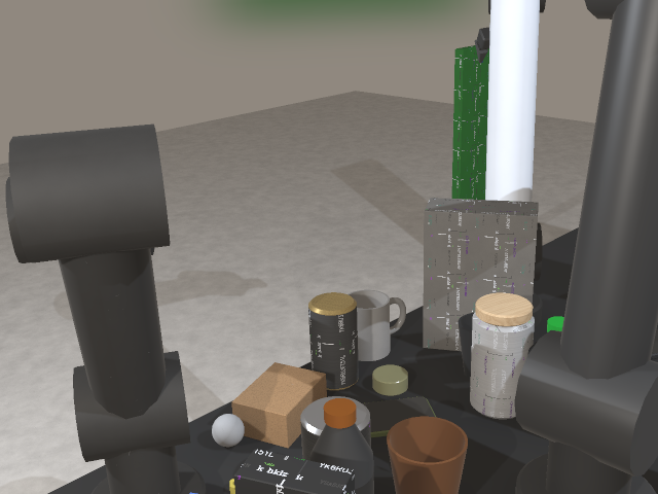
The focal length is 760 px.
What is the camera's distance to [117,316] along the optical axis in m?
0.630

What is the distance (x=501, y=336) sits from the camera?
3.042ft

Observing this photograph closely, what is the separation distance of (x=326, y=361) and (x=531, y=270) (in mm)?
313

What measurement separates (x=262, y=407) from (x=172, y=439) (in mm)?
199

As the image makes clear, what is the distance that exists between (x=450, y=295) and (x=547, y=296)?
0.276 m

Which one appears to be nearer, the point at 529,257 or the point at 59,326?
the point at 529,257

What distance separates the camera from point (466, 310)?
3.660ft

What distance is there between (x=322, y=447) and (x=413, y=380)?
1.277 feet

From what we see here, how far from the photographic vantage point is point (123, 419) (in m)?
0.727

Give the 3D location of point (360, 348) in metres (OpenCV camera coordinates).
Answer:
(0.046, 0.148, 1.120)

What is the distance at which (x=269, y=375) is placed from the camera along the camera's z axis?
1007mm

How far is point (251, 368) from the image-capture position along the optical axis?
94.67 inches

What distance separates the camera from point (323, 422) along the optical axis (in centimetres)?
79.2

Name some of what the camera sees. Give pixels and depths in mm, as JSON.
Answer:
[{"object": "bottle", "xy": [344, 445], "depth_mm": 695}, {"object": "mug", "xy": [375, 323], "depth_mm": 1105}, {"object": "box", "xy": [279, 402], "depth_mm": 944}, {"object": "cylinder", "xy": [390, 380], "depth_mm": 1034}]

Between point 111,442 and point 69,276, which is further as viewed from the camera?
point 111,442

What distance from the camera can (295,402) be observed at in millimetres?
942

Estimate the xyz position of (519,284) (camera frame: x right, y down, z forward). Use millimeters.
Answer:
(270, 53, 1080)

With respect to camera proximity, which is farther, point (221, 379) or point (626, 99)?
point (221, 379)
